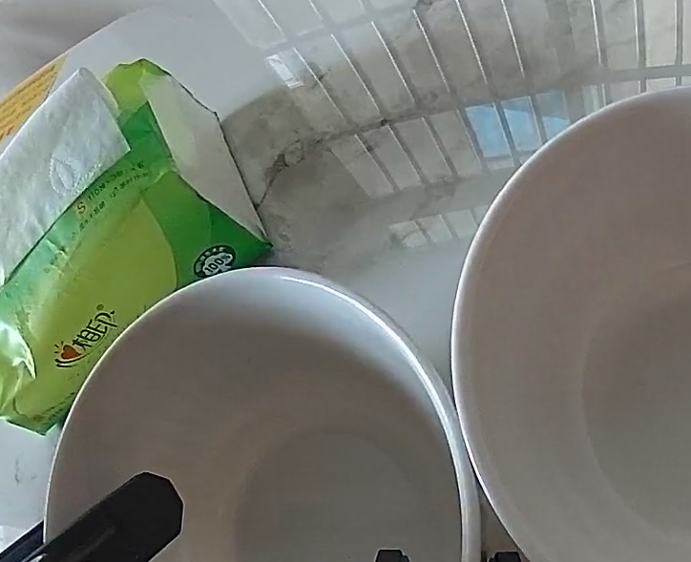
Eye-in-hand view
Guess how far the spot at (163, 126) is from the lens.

About 20 cm.

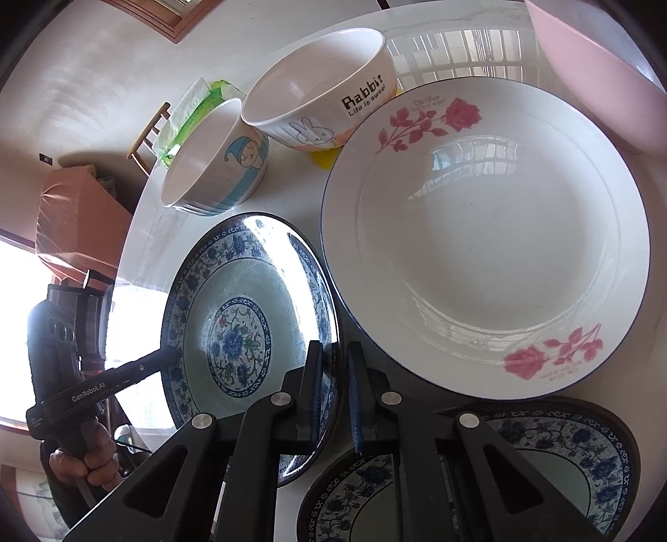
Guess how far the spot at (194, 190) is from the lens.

About 16 cm.

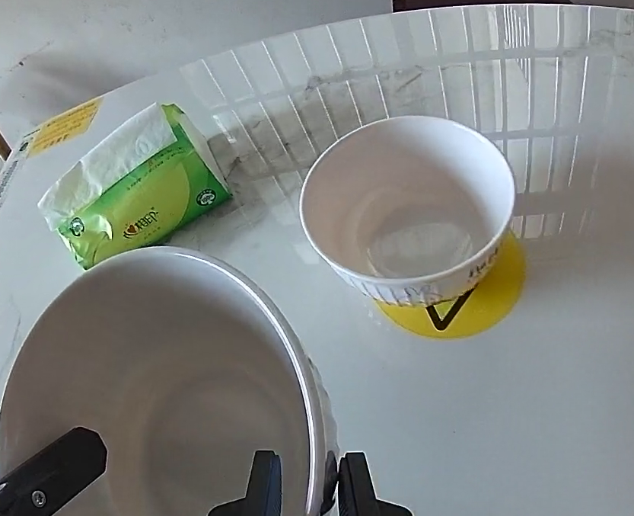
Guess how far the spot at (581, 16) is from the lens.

About 39 cm.

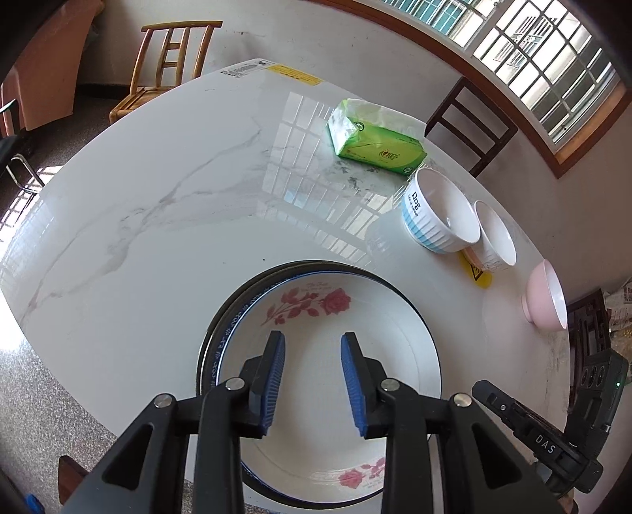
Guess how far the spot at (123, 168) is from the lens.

About 19 cm.

